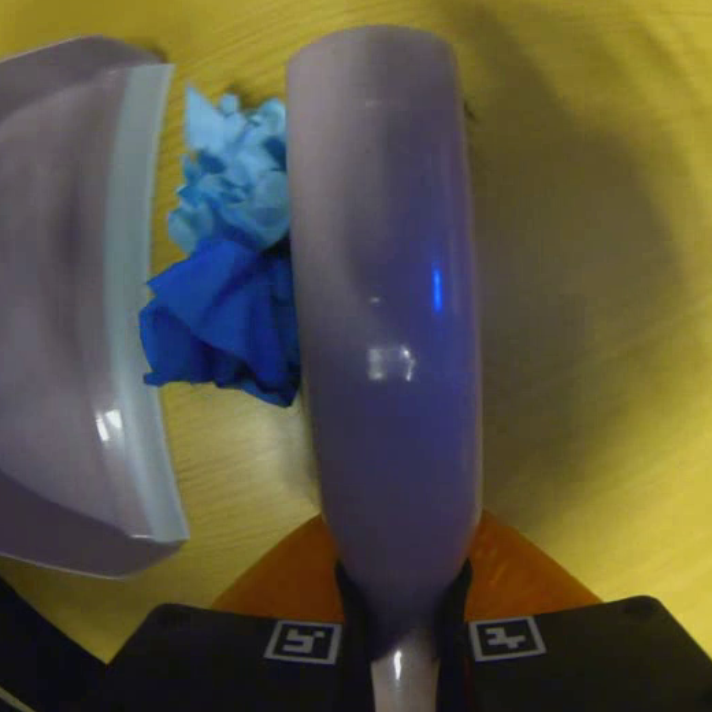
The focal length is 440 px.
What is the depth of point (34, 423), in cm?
15.7
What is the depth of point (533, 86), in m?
0.13
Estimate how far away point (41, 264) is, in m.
0.15
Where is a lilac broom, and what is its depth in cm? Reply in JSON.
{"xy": [388, 290], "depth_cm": 8.7}
